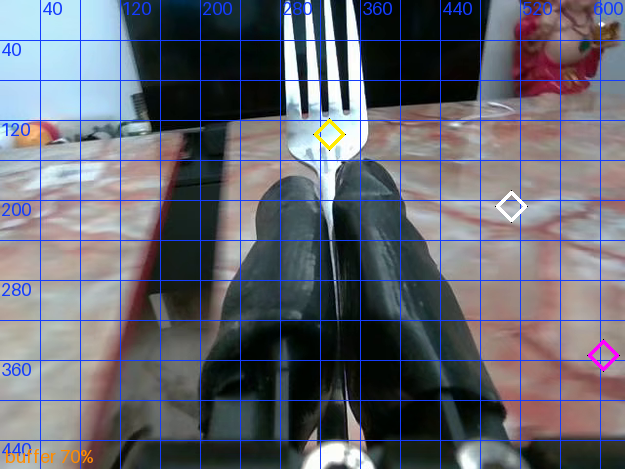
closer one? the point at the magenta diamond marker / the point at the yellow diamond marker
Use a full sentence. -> In this photo, of the point at the magenta diamond marker and the point at the yellow diamond marker, the one closer to the camera is the point at the yellow diamond marker.
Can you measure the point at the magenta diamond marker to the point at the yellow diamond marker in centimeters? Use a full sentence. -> The point at the magenta diamond marker and the point at the yellow diamond marker are 25.9 centimeters apart.
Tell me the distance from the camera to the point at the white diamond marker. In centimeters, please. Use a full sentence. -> The point at the white diamond marker appears at a camera distance of 44.5 centimeters.
